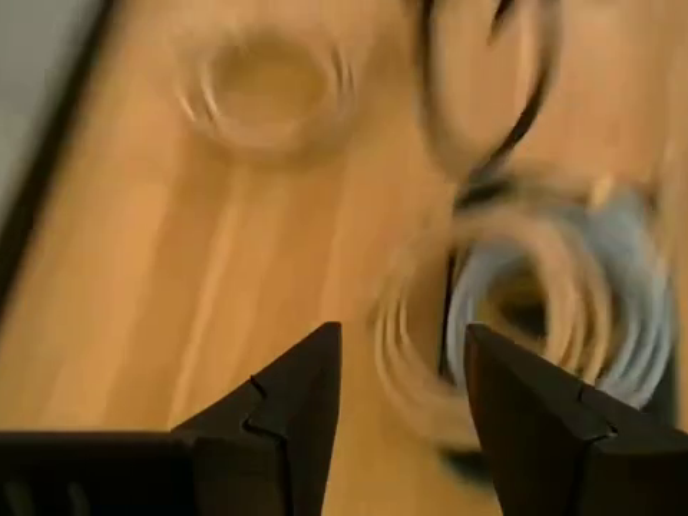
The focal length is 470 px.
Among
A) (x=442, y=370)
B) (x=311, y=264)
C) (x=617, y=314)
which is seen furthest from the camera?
(x=311, y=264)

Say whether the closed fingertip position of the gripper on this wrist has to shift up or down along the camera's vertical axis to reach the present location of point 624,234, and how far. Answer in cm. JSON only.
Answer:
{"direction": "up", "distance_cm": 3.5}

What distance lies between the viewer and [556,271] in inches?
10.96

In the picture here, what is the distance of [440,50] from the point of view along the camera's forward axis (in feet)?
1.458

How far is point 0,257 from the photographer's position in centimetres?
37.5

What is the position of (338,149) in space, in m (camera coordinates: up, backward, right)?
(0.096, -0.413, -0.004)

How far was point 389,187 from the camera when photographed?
402 millimetres

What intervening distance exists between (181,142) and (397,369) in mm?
271

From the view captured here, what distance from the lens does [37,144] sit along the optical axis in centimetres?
40.7

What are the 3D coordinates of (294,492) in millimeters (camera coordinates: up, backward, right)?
(-33, -65, -7)

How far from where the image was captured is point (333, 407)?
0.092m

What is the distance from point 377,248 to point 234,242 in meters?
0.119

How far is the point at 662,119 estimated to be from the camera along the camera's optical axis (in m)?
0.421

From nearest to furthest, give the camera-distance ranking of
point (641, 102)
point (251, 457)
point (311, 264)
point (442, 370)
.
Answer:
point (251, 457)
point (442, 370)
point (311, 264)
point (641, 102)

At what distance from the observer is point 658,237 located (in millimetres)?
387

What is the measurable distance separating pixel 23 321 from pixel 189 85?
24.2 centimetres

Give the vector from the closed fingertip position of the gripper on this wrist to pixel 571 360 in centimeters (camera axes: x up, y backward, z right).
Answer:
(-4.1, -16.0, 12.1)

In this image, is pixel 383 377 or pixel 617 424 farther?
pixel 383 377

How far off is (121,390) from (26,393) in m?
0.070

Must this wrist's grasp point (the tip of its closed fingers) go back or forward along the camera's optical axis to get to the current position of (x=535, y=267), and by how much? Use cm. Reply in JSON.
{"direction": "forward", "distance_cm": 18.6}

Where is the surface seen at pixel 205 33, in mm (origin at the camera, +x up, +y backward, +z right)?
(217, -452, -133)

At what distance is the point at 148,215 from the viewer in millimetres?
394

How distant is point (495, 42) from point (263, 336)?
0.354m

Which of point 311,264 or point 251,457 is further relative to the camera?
point 311,264

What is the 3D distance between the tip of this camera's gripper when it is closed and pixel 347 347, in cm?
25.7

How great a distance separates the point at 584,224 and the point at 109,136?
392 millimetres
